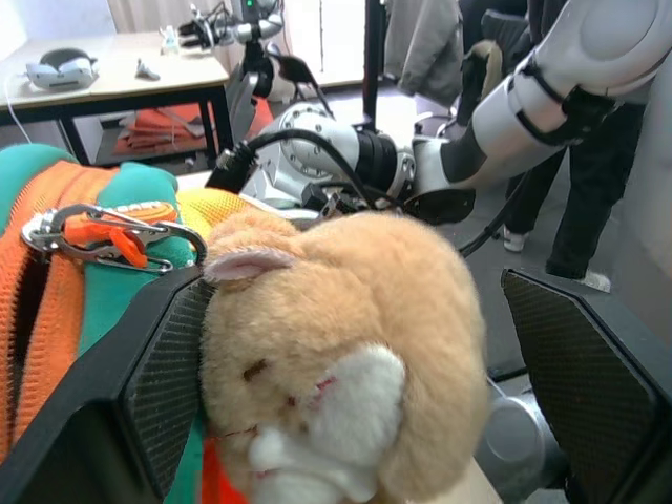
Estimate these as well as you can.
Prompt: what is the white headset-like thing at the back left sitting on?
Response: a table with dark legs

Prompt: Where along the depth axis is the bear @ 347,358, counting from the camera in cm?
Response: 8.0

Prompt: If you measured straight from pixel 448,456 to the bear @ 347,358 with a ruler, what would you get in cm?
Response: 2.7

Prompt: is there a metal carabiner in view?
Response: yes, on the left

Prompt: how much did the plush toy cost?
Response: can't tell from the photo

